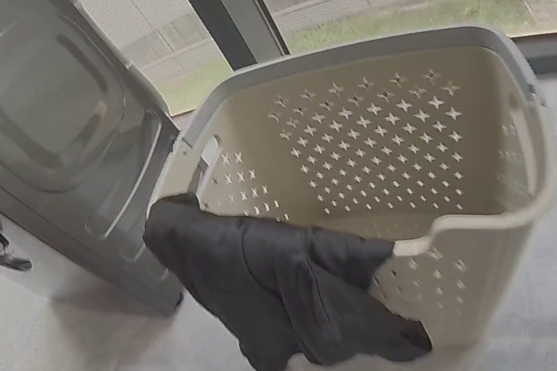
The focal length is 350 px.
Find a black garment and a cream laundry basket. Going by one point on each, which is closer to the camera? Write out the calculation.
Black garment: at (288, 288), depth: about 30.0 cm
Cream laundry basket: at (415, 140), depth: about 46.4 cm
Depths: 30.0 < 46.4
Closer to the camera: black garment
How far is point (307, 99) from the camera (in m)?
0.465
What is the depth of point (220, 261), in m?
0.316
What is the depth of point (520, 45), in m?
0.642
